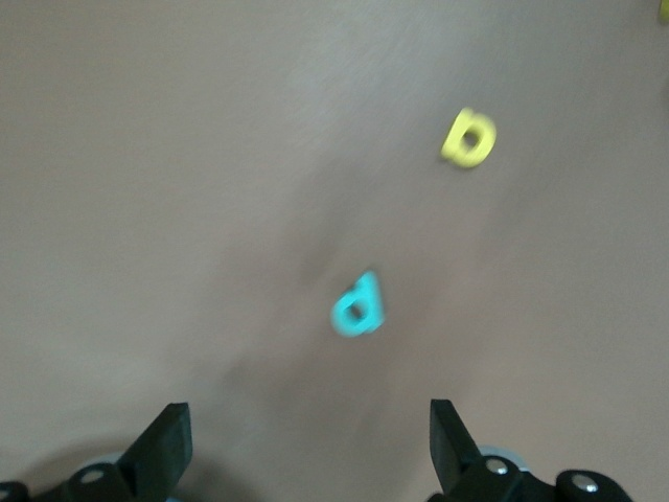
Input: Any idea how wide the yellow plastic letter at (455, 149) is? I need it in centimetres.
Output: approx. 2.5 centimetres
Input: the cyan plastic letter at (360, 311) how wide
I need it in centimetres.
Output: approx. 3.3 centimetres
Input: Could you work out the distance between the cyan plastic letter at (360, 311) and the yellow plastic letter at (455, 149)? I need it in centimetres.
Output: approx. 10.3 centimetres
